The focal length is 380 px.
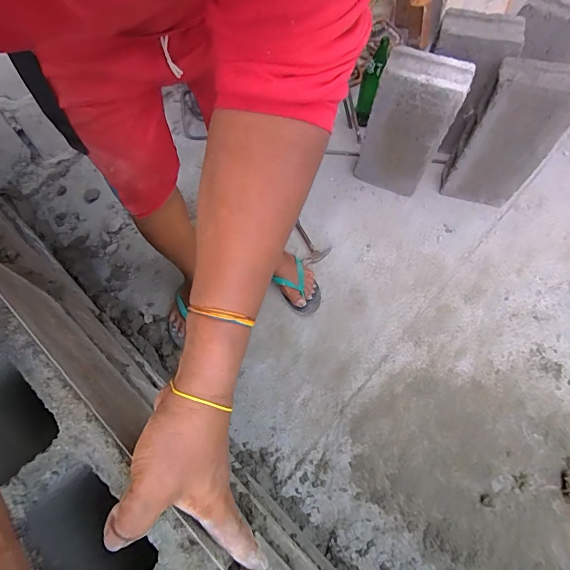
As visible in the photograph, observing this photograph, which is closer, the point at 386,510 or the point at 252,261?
the point at 252,261

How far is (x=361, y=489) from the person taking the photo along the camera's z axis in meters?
0.90

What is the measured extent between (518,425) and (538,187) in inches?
30.51

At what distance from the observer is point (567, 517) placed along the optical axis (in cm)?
87.9

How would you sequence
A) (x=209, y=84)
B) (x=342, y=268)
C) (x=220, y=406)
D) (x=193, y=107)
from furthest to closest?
1. (x=193, y=107)
2. (x=342, y=268)
3. (x=209, y=84)
4. (x=220, y=406)

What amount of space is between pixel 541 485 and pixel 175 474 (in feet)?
3.29

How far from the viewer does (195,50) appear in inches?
21.07

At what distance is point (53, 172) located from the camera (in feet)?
3.96

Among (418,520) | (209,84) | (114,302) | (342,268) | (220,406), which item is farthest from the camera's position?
(342,268)

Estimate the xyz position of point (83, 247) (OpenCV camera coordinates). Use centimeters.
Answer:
(-59.9, -11.2, 112.6)

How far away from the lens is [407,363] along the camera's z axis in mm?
1026

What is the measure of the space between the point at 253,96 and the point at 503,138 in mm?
1035

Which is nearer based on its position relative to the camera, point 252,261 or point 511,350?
point 252,261

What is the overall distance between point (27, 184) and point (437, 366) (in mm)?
1319

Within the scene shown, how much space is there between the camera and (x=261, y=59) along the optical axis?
23.5 cm

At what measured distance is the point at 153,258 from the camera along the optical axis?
111.6 centimetres

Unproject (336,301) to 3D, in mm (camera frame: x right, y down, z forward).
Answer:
(144, 47, 1085)

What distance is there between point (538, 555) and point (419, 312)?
1.947 feet

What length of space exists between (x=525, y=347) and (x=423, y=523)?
0.53m

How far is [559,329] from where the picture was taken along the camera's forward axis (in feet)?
3.49

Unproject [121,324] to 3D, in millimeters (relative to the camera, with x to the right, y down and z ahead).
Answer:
(-413, 100, 955)

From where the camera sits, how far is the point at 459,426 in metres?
0.97

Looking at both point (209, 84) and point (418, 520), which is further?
point (418, 520)
